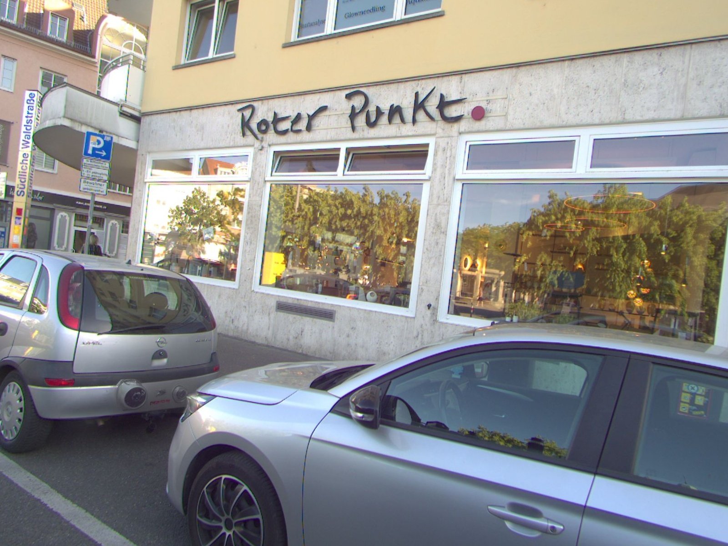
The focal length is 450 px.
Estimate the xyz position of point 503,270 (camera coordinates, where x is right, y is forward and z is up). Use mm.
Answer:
(3496, 11351, 41)

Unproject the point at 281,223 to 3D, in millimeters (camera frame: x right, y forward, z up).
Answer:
(-1579, 8649, 923)

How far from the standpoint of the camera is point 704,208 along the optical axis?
332 inches

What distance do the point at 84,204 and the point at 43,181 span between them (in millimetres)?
2069

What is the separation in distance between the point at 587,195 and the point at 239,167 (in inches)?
363

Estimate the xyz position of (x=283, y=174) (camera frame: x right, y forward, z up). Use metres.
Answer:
(-1.45, 8.12, 1.71)

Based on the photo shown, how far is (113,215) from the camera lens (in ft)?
83.2

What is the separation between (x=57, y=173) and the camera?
77.9 ft

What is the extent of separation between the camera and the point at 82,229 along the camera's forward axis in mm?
24671

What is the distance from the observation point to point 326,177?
297 inches

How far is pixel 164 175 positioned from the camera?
10.4 meters

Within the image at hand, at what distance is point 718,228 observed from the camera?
6.74m

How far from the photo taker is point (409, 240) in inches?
975

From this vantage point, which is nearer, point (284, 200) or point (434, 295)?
point (434, 295)

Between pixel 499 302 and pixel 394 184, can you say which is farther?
pixel 499 302

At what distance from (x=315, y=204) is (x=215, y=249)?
8791 millimetres

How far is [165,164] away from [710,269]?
10.8 m

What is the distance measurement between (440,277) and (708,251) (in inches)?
181

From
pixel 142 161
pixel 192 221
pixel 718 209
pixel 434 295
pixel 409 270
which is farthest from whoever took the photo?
pixel 409 270

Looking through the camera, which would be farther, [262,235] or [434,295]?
[262,235]

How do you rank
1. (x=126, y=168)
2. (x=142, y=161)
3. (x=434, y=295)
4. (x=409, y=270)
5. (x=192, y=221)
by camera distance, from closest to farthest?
(x=434, y=295)
(x=142, y=161)
(x=192, y=221)
(x=126, y=168)
(x=409, y=270)

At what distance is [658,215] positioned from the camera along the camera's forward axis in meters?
12.0

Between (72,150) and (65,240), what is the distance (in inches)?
608
